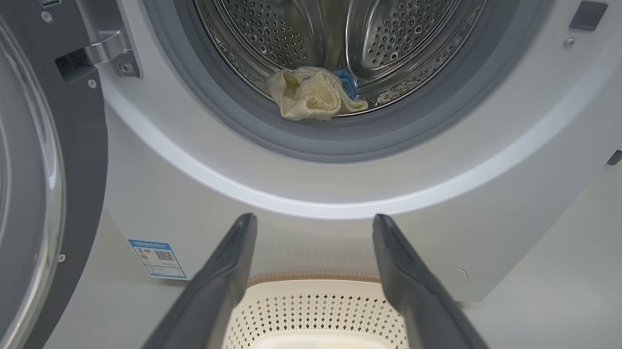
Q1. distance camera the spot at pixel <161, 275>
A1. 19.8 inches

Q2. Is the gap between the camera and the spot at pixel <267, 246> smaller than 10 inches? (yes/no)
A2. no

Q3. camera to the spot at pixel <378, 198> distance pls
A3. 14.8 inches

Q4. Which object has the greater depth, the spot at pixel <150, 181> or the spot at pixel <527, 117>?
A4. the spot at pixel <150, 181>

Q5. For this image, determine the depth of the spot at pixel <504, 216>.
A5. 14.5 inches

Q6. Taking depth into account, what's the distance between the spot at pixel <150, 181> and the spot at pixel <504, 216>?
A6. 17.0 inches

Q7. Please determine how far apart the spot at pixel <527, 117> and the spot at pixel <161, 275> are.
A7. 22.0 inches

